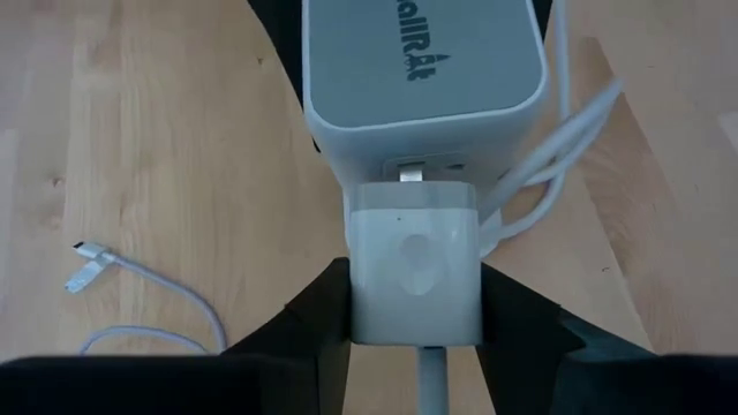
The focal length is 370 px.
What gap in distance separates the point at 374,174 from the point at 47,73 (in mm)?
351

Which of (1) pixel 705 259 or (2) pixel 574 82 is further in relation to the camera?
(2) pixel 574 82

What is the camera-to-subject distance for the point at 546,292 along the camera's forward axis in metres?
0.211

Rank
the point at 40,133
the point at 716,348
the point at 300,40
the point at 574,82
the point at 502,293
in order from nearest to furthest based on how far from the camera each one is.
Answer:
the point at 502,293
the point at 300,40
the point at 716,348
the point at 574,82
the point at 40,133

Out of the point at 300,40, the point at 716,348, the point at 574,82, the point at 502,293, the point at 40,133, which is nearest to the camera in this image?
the point at 502,293

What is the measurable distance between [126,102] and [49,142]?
0.066 m

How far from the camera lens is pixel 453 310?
0.085 metres

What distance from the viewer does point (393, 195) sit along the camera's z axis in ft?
0.301

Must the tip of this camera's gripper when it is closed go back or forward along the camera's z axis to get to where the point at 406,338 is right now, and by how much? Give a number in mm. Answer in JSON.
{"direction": "back", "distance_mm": 24}

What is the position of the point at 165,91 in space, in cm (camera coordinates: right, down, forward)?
(-16.0, -9.3, 28.7)

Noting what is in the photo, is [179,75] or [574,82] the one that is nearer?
[574,82]

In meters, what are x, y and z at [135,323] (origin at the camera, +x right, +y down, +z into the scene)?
(-0.149, 0.071, 0.233)

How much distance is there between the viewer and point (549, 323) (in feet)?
0.219

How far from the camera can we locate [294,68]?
12.5cm

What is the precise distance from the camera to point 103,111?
28.8 centimetres

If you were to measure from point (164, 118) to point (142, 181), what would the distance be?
52mm

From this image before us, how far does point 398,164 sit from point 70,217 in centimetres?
27.3

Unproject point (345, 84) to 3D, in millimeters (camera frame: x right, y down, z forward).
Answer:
(-7, -32, 95)

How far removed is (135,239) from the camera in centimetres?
25.1

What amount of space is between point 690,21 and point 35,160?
482mm

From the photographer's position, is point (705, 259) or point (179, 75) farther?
point (179, 75)

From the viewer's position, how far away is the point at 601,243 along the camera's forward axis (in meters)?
0.216

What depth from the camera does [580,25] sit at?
260 mm

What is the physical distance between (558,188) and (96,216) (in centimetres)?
31.1

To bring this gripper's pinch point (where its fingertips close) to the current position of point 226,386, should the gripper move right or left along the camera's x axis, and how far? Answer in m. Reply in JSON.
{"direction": "left", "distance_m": 0.024}

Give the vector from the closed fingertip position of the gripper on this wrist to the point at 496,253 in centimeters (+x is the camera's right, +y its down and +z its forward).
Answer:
(6.4, 0.6, 11.2)

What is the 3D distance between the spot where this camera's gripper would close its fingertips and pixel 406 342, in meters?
0.026
